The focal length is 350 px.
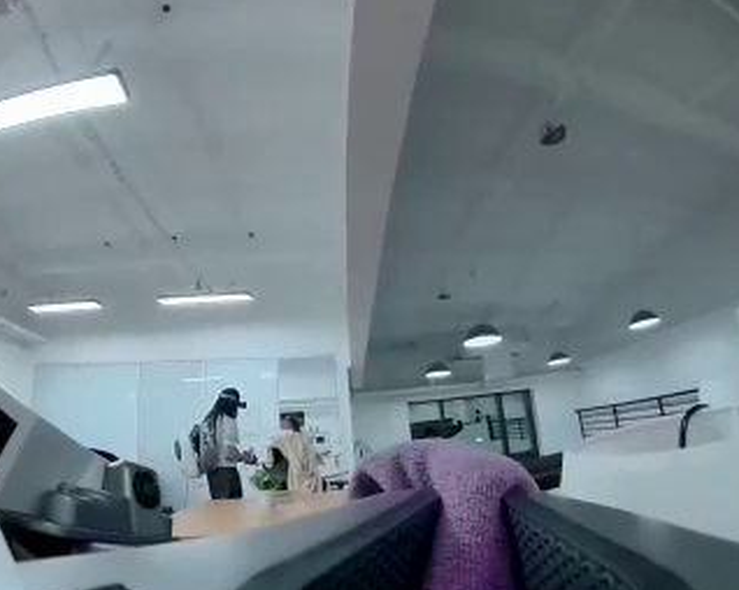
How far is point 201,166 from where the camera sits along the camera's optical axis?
364.4cm

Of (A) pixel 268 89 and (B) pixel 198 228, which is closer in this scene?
(A) pixel 268 89

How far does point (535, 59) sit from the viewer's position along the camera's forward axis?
227.4 centimetres

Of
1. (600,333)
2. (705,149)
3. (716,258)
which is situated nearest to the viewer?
(705,149)

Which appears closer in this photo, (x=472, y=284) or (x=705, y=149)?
(x=705, y=149)

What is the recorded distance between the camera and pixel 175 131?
316.0cm

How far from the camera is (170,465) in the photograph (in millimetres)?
4971

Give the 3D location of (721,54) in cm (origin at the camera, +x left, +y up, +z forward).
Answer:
(-279.7, 220.9, 170.0)

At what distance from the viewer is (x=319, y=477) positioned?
9.865 ft

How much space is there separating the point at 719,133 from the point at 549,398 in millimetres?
5990

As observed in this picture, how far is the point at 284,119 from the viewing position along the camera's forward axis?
3.148 metres

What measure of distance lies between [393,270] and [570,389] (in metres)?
4.982

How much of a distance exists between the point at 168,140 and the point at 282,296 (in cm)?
309.7

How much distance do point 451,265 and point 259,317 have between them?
319.1 cm

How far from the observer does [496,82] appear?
8.312 feet

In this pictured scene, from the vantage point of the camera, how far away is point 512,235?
4.616m

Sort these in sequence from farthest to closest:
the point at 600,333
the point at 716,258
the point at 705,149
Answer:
1. the point at 600,333
2. the point at 716,258
3. the point at 705,149

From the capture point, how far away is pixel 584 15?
6.055ft

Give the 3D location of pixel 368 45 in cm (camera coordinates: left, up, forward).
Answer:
(3.9, 75.2, 96.5)

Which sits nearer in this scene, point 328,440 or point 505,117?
point 505,117

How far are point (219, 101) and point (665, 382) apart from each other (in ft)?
26.529

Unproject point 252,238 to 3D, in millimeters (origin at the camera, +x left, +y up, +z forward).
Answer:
(1638, 787, 4970)

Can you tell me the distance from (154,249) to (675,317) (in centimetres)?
860.1
